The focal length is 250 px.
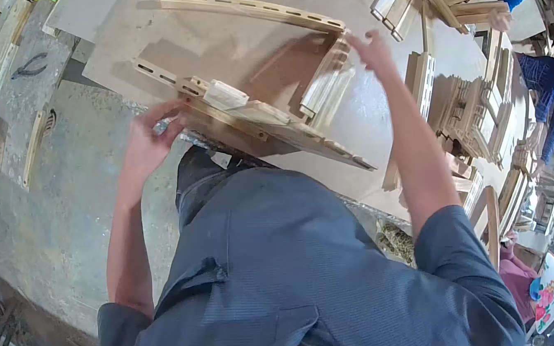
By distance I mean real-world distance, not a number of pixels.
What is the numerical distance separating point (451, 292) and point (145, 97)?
1.955ft

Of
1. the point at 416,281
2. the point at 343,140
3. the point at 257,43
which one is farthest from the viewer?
the point at 343,140

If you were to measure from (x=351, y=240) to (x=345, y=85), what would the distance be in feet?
1.39

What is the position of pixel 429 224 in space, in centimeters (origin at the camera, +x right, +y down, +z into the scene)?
(20.7, 7.5, 29.9)

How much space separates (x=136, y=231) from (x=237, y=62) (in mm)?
388

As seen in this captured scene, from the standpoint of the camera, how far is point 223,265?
23.5 centimetres

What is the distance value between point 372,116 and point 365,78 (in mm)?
103

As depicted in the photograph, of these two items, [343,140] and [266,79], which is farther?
[343,140]

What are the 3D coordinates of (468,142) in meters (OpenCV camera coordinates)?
(0.641, -0.093, 0.670)

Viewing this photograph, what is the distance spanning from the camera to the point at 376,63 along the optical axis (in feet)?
1.39

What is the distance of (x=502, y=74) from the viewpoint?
2.642 feet

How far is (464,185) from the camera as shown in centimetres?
74.5

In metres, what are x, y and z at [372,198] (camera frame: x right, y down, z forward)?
(0.277, 0.079, 0.703)

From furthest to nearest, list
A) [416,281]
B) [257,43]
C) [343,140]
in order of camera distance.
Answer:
[343,140] → [257,43] → [416,281]

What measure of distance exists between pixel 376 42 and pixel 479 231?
118.2 cm

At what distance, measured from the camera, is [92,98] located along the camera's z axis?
3.343 feet

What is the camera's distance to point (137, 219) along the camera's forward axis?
1.212 ft

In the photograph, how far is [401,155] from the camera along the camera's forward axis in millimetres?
388

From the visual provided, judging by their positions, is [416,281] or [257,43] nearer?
[416,281]

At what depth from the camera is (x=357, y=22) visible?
56.6 centimetres

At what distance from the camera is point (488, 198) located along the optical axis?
0.89m

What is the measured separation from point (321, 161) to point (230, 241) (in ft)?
1.37
